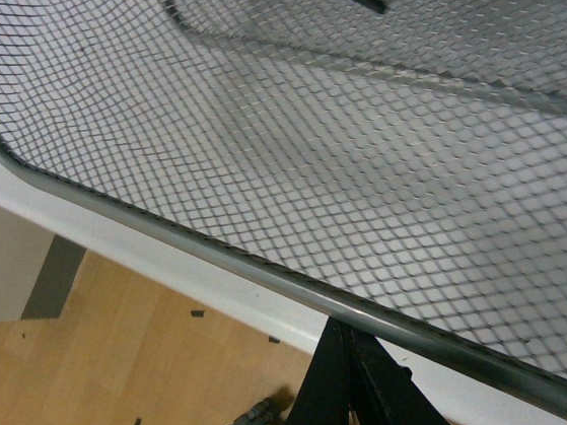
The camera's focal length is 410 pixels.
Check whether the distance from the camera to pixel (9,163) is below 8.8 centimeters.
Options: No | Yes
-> No
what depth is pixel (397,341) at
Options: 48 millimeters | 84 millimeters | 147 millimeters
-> 84 millimeters
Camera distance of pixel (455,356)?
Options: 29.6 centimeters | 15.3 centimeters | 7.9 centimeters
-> 7.9 centimeters
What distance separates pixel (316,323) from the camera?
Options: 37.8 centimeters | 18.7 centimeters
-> 18.7 centimeters
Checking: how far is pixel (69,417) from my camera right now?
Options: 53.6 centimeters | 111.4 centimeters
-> 111.4 centimeters
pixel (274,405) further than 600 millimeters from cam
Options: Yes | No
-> Yes
